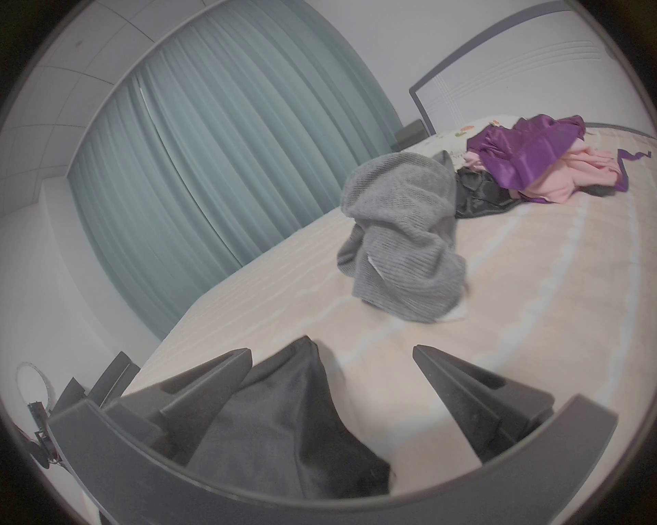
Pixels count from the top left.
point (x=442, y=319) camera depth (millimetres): 115
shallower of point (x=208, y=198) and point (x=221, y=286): point (x=221, y=286)
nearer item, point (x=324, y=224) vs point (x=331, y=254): point (x=331, y=254)
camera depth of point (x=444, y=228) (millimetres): 176
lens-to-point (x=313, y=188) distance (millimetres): 1237
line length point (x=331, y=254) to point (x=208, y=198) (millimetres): 1307
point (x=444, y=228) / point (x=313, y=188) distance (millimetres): 1198
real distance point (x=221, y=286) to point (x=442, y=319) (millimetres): 1062
